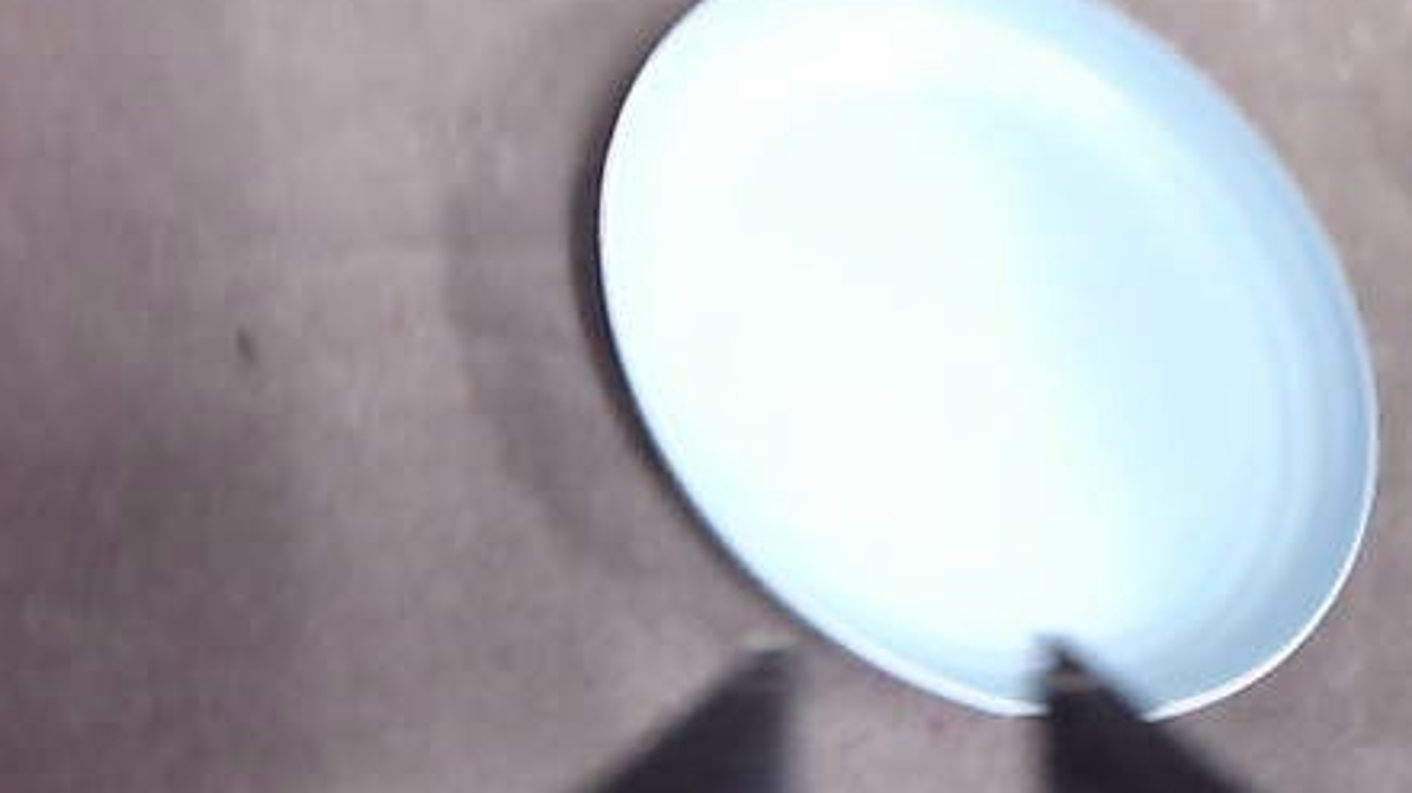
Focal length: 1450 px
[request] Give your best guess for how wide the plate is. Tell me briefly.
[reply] Approximately 199 millimeters.
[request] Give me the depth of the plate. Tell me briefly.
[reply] 359 millimeters or so.
